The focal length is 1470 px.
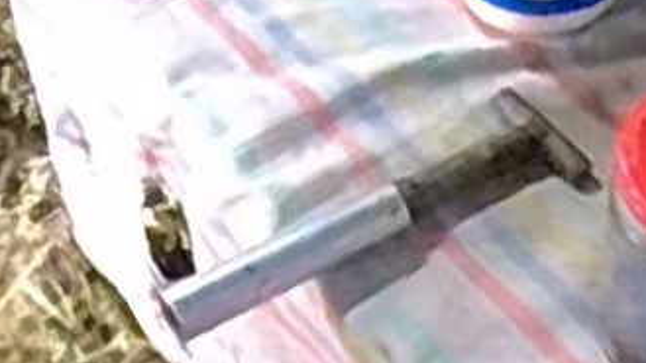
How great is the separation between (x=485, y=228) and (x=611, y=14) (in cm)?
11.8

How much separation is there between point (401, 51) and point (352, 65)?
20mm

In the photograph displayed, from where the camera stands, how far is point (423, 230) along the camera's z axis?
1.700 feet

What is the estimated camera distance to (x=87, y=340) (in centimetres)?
102.9

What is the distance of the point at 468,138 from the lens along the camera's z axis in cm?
55.0

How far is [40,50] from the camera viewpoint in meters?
0.726

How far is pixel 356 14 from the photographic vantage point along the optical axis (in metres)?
0.599

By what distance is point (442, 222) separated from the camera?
52.1cm

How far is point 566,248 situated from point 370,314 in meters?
0.073

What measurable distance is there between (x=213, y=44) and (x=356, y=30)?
5.8cm

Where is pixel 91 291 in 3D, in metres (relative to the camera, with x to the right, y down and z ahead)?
(-0.159, 0.075, 1.025)

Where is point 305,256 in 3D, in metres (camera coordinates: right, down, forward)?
(-0.006, 0.026, 0.506)

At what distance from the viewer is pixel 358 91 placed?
567 millimetres

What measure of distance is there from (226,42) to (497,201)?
13.5 centimetres

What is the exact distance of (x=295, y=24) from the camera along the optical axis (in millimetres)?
602

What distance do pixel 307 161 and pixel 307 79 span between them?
0.140 feet

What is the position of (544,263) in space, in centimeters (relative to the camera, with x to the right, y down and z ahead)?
(7.7, 2.9, 50.7)

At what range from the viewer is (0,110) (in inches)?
44.21
